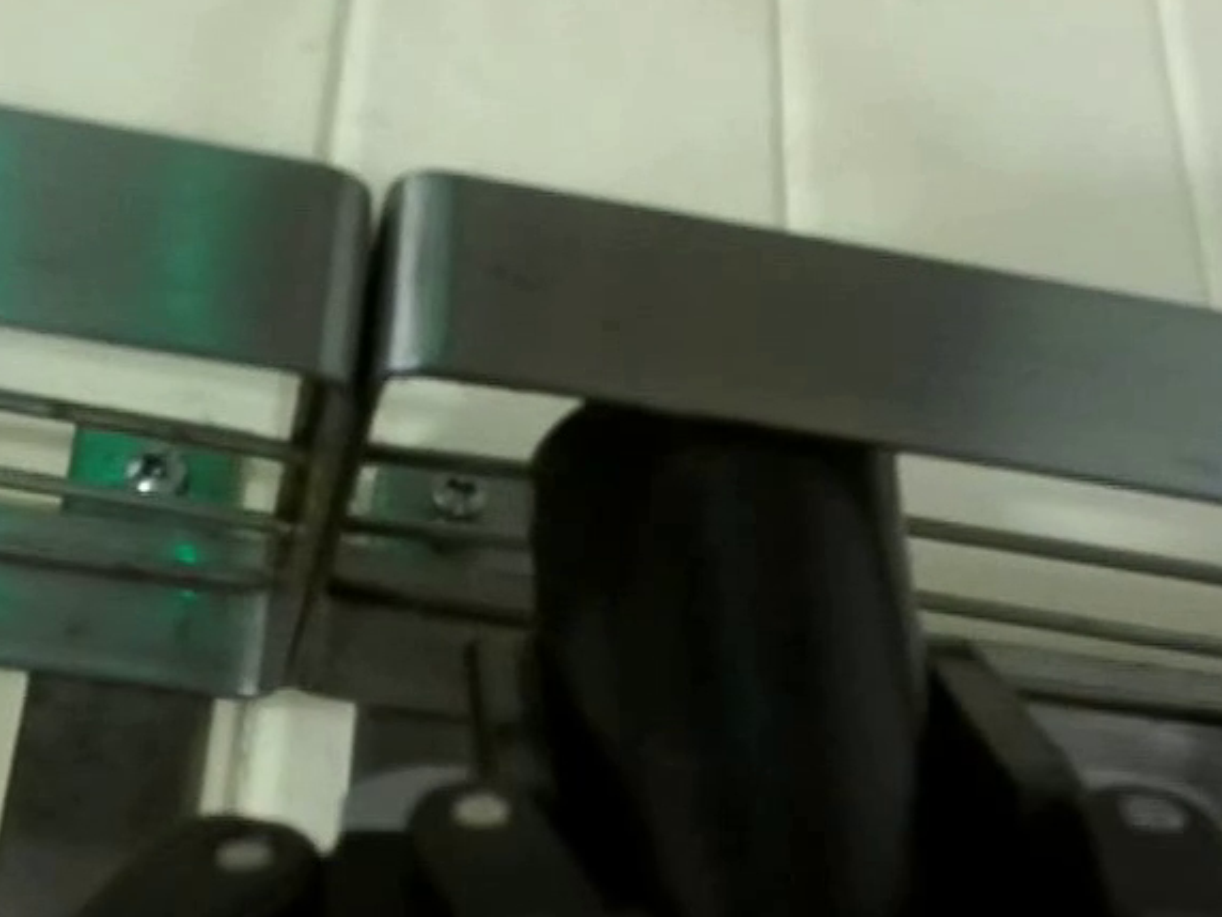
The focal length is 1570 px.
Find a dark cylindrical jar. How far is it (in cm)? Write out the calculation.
Pixel: (727, 663)
Edge pixels: (535, 731), (919, 746)
Apparent span = √((919 − 535)² + (746 − 731)²) = 384 px
Real span ≈ 3.5 cm
Distance = focal length × real span / apparent span = 1570 × 3.5 / 384 = 14.3 cm
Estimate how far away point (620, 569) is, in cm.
14.7
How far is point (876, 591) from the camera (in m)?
0.148
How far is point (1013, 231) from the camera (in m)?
0.287
